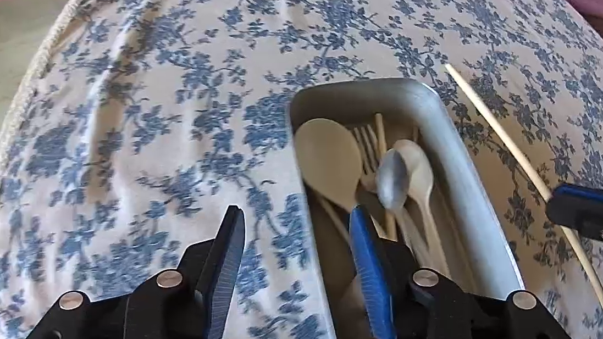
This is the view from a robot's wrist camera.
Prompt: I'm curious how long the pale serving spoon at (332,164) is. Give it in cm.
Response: Probably 7.2 cm.

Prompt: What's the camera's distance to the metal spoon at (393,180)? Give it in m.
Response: Roughly 0.229 m from the viewpoint.

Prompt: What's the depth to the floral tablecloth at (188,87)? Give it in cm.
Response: It's about 33.1 cm away.

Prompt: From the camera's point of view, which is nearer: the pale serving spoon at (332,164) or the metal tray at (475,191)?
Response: The metal tray is the nearer one.

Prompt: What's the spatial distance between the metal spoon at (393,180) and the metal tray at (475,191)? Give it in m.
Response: That's roughly 0.060 m.

